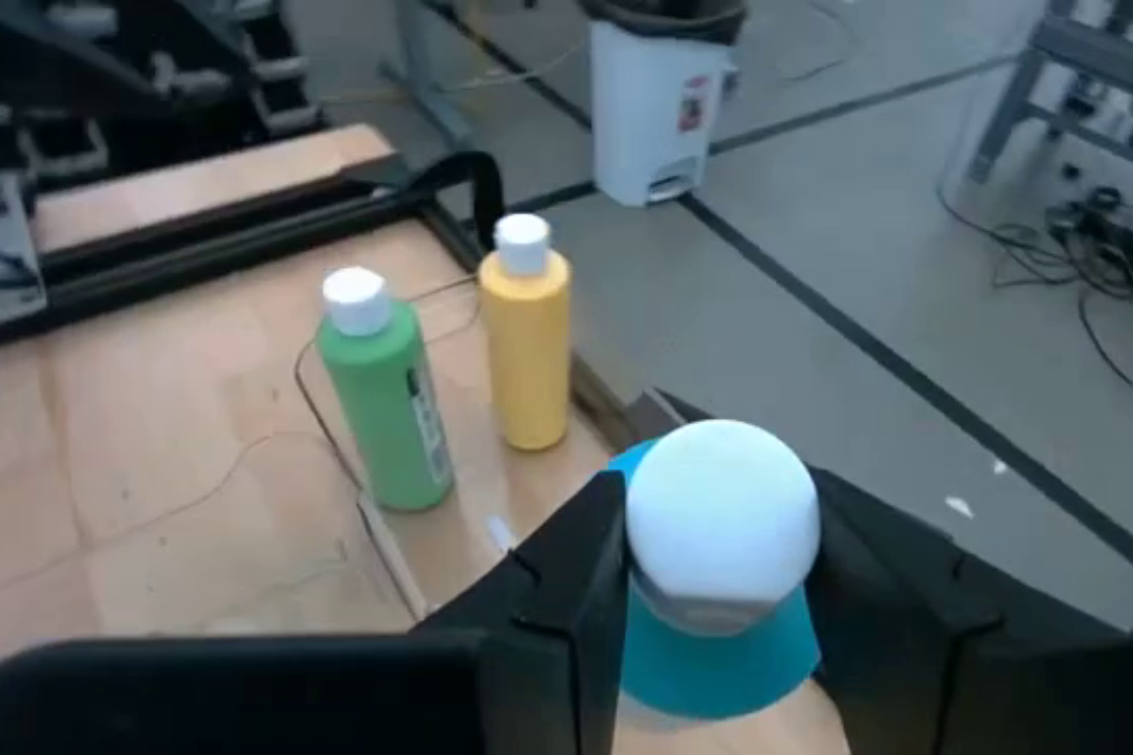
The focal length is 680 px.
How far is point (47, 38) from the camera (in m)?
0.24
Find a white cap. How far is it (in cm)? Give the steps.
Position in the image: (355, 286)
Edges: (349, 267), (366, 334)
Size in the image = √((366 - 349)² + (334 - 267)²) = 69 px
Real size ≈ 3.4 cm
Depth = focal length · real size / size in the image = 680 · 3.4 / 69 = 33.5 cm
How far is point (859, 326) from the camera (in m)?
1.90
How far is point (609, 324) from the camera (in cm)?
182.3
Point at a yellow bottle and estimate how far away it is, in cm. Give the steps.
Position in the image: (523, 271)
Edges: (487, 332), (569, 332)
Size in the image = 569 - 487 = 82 px
Real size ≈ 4.6 cm
Depth = focal length · real size / size in the image = 680 · 4.6 / 82 = 38.1 cm
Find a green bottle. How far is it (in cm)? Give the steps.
Position in the image: (370, 338)
Edges: (341, 404), (428, 372)
Size in the image = √((428 - 341)² + (404 - 372)²) = 93 px
Real size ≈ 4.6 cm
Depth = focal length · real size / size in the image = 680 · 4.6 / 93 = 33.6 cm
